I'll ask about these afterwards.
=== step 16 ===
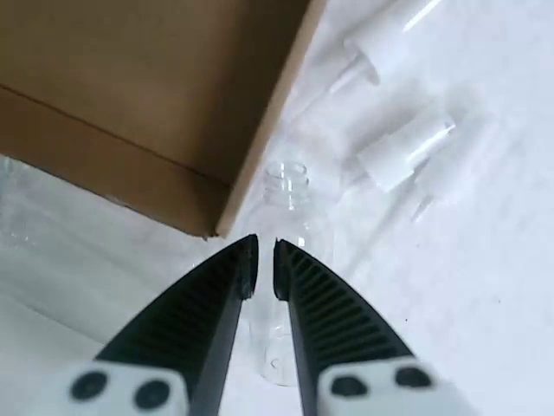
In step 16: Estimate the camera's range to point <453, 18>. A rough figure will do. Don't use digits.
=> Seven inches
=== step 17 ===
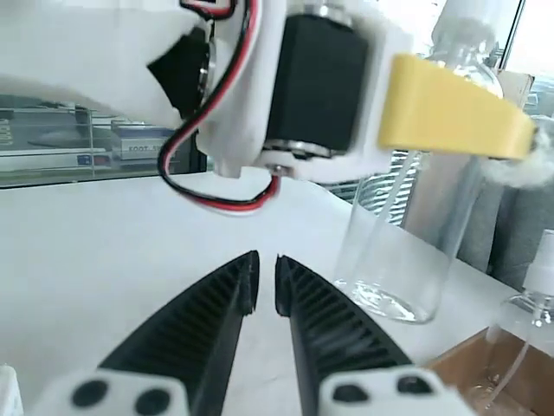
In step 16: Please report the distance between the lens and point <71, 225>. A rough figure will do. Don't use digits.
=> Eight inches
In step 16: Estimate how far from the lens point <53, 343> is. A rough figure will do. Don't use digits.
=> Nine inches
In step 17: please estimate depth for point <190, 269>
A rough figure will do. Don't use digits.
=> Seventeen inches
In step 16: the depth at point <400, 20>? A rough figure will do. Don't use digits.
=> Seven inches
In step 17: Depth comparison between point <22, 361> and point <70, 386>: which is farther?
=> Point <22, 361>
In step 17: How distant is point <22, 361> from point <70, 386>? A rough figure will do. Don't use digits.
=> Eleven inches
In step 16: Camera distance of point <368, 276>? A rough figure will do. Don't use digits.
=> Nine inches
